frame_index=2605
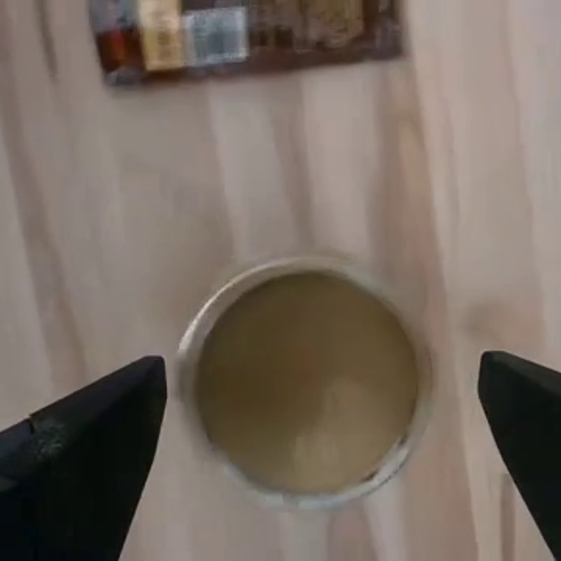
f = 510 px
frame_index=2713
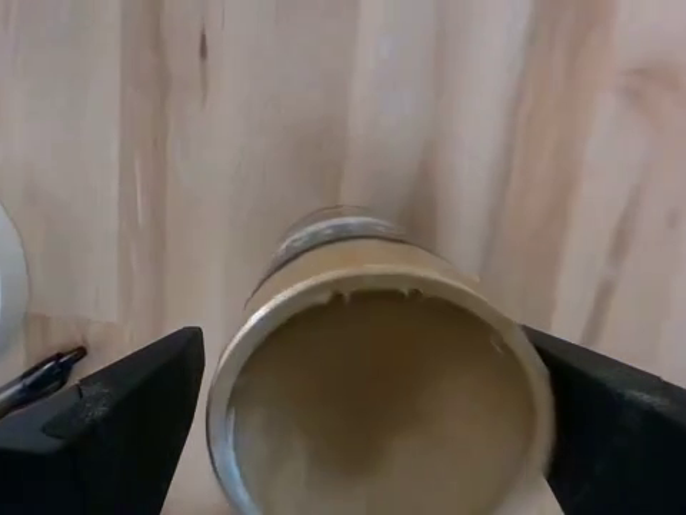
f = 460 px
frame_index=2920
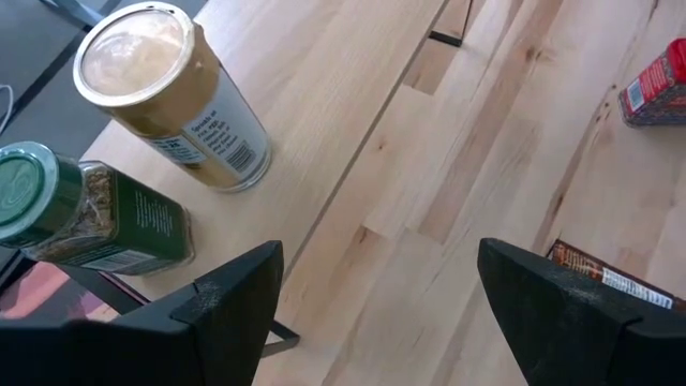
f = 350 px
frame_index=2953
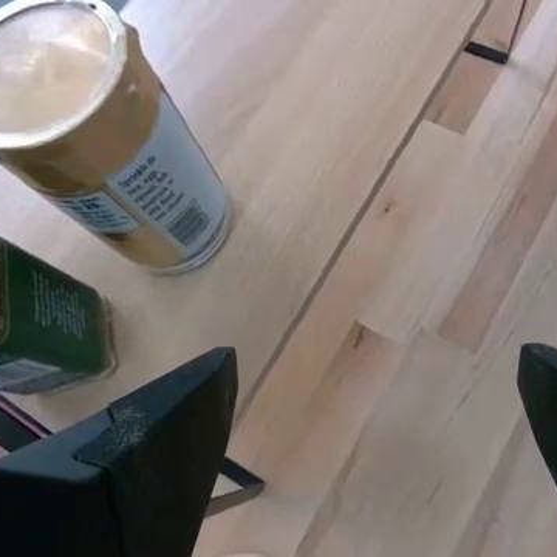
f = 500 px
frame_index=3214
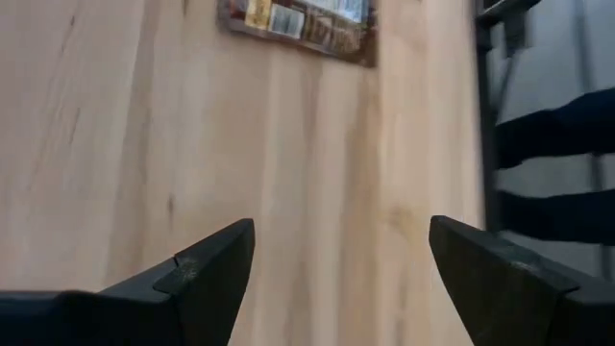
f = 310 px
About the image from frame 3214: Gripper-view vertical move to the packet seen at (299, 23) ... up
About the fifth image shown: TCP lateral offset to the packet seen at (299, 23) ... left 18 mm
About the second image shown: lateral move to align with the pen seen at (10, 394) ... left 134 mm
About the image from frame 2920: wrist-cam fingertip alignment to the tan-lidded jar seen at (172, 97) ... left 86 mm; up 45 mm
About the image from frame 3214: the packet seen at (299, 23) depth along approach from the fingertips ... 157 mm
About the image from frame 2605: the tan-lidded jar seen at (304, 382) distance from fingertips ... 5 mm
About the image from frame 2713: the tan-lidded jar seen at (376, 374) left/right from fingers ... right 3 mm
